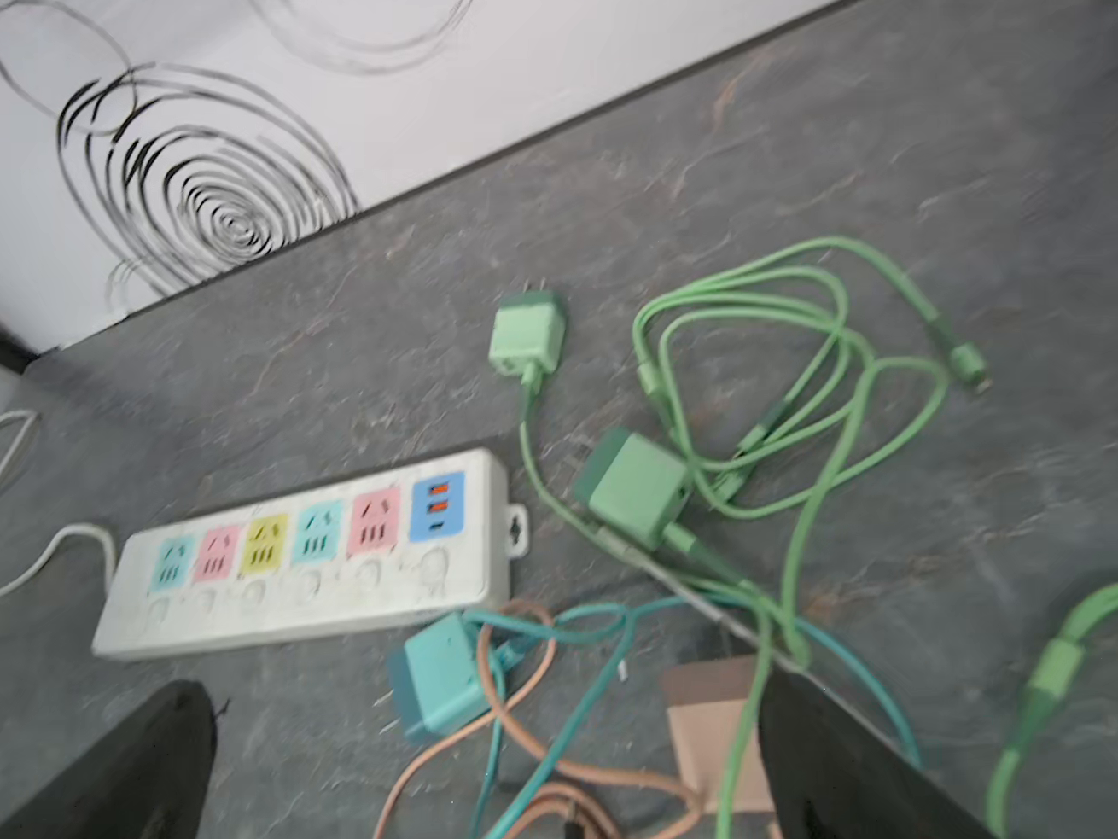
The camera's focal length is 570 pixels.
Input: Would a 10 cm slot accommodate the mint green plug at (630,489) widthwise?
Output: yes
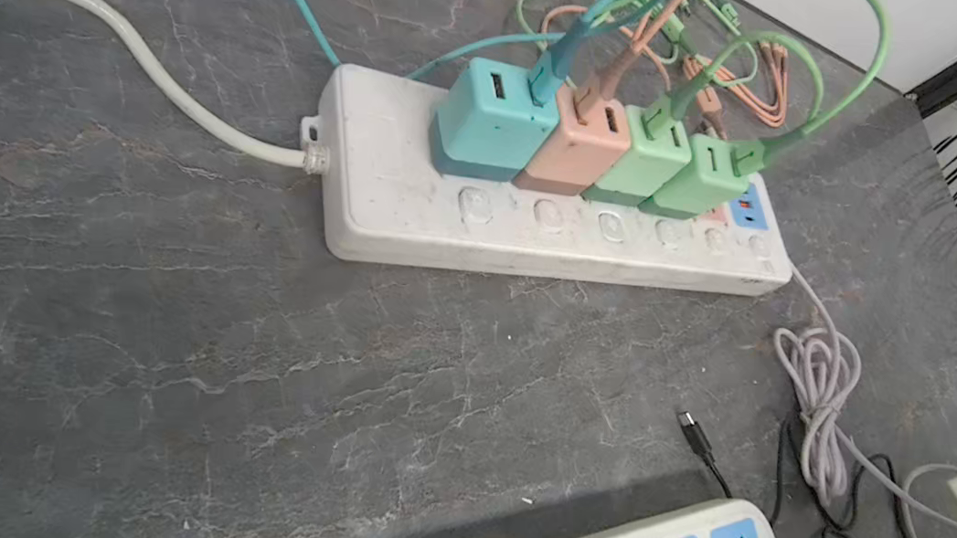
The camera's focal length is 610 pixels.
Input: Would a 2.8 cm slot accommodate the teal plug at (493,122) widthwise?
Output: no
